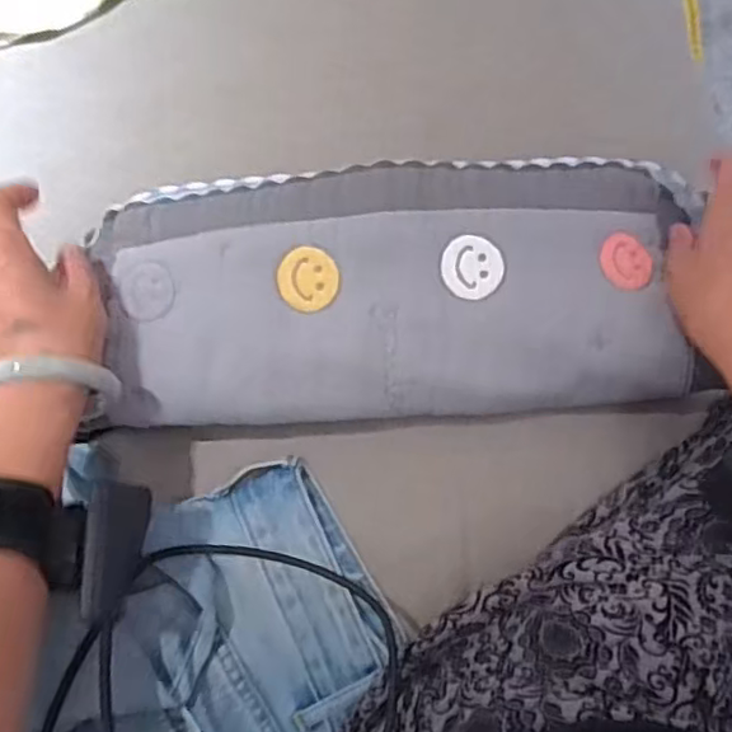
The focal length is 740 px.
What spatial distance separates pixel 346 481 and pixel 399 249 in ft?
0.468

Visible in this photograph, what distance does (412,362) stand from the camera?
42.2cm

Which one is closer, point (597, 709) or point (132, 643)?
point (597, 709)

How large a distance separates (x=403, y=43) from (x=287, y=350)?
0.216 m

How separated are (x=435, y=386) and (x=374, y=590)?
0.131 meters

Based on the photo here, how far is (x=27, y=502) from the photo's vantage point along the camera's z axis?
1.161 feet

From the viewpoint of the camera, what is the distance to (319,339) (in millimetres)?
430

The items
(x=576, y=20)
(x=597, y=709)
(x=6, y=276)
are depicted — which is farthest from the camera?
(x=576, y=20)

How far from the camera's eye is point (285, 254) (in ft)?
1.446

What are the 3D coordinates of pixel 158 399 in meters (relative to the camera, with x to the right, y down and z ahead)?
(-0.116, 0.021, 0.435)

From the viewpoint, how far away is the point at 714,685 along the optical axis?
0.341 m

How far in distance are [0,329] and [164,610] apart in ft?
0.564

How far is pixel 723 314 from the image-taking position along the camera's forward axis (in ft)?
1.177

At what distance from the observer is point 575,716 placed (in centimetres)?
33.7

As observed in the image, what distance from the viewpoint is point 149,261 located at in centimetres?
45.5

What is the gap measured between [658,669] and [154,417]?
1.012 ft

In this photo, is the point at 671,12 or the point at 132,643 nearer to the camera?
the point at 132,643

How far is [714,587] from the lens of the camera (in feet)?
1.172

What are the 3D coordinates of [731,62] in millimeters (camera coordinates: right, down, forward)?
(469, -382, 961)

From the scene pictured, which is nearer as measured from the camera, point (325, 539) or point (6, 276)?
point (6, 276)

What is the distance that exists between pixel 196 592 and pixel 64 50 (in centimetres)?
37.3

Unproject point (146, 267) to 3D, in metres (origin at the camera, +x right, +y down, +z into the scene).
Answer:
(-0.125, -0.054, 0.454)

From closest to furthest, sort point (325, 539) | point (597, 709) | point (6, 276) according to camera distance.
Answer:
point (597, 709) → point (6, 276) → point (325, 539)
